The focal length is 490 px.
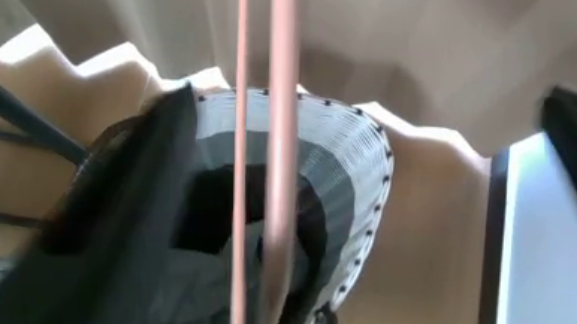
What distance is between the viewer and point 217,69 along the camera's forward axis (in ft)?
3.17

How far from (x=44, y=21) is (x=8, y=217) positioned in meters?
0.42

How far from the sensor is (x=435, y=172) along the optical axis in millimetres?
1086

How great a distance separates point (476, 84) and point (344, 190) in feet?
0.90

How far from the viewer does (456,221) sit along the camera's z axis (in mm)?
1071

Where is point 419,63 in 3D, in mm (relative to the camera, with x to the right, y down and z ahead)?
(200, -149, 715)

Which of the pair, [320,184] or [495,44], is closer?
[495,44]

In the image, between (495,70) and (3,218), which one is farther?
(3,218)

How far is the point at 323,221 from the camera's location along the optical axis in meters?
0.92

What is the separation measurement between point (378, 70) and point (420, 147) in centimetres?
38.7

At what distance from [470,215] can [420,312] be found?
9.37 inches

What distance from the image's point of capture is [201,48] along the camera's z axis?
0.85m

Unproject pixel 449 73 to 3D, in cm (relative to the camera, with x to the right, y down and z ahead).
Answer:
(25.4, -13.8, 73.6)

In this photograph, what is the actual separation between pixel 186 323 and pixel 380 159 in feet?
1.48

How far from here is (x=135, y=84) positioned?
107.5 centimetres

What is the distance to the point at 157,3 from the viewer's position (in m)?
0.68

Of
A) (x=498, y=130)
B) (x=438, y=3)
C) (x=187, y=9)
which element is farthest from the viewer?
(x=498, y=130)

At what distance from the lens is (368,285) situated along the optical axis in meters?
1.05

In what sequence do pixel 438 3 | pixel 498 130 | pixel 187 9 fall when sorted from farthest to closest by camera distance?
pixel 498 130 > pixel 187 9 > pixel 438 3

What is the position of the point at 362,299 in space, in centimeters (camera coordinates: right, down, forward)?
(16.0, 28.9, 104.3)

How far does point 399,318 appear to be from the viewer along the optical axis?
3.419 ft

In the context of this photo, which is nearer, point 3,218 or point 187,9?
point 187,9

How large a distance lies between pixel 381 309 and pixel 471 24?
66.8 centimetres
